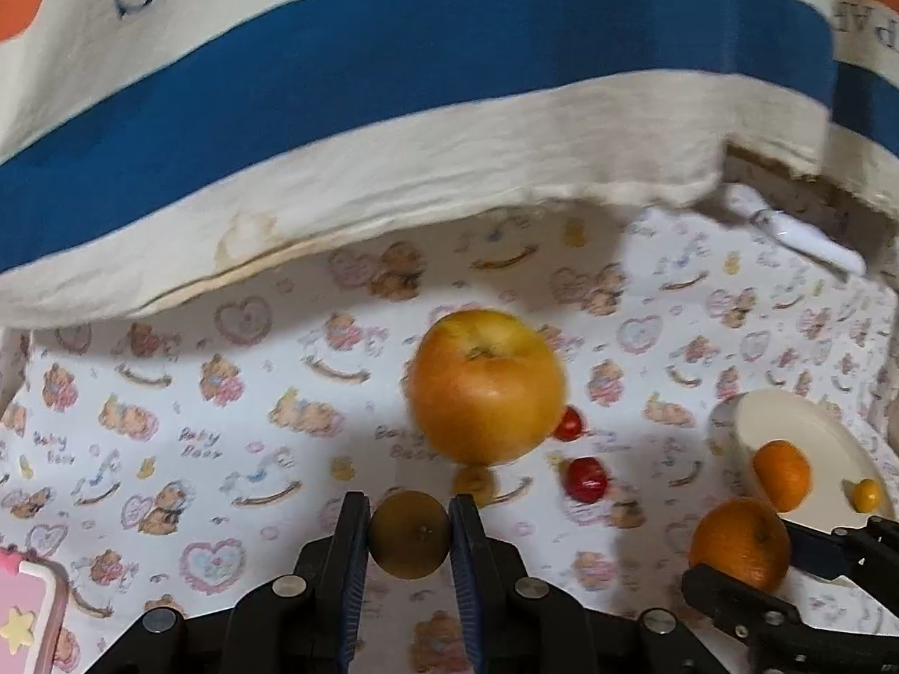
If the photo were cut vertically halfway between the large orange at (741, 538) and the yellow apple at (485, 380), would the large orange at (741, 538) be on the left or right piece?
Right.
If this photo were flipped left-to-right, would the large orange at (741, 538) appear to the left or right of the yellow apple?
Left.
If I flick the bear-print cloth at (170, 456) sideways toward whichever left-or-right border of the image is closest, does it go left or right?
Left.
